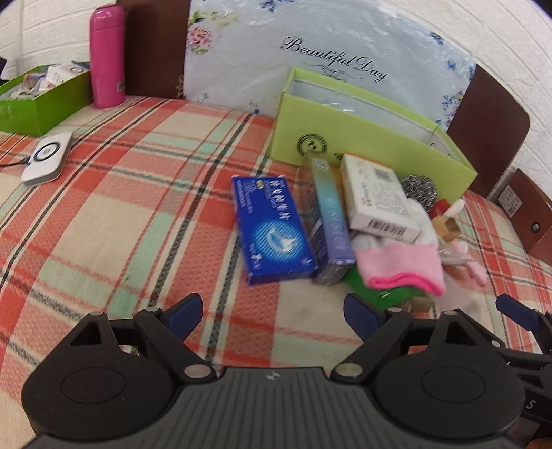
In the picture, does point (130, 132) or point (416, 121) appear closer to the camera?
point (130, 132)

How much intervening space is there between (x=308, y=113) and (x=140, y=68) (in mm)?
343

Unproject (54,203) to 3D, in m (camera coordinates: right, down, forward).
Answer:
(-0.224, -0.031, 0.191)

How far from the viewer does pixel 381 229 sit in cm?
20.5

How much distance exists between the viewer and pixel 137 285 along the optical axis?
0.17 meters

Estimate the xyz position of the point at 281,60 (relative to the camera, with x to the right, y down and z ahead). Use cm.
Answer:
(1.4, -26.9, 33.4)

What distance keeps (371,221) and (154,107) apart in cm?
36.7

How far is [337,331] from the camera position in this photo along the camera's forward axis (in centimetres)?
18.3

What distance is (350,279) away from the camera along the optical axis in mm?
199

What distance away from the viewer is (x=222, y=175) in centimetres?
26.7

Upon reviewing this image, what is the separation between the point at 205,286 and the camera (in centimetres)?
18.7

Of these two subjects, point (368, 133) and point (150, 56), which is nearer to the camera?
point (368, 133)

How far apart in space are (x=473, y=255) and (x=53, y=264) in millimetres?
498

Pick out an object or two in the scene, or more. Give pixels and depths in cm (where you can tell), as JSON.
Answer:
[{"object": "blue box", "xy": [273, 228], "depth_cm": 21.3}, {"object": "pink bottle", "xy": [107, 55], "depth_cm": 27.8}, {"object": "plaid-covered tabletop", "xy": [104, 214], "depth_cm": 20.2}, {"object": "green tray", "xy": [41, 100]}]

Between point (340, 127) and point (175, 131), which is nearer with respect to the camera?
point (340, 127)

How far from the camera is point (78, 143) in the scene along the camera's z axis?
0.26 m

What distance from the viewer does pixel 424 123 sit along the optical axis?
1.184 feet

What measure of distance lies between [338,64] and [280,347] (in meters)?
0.39
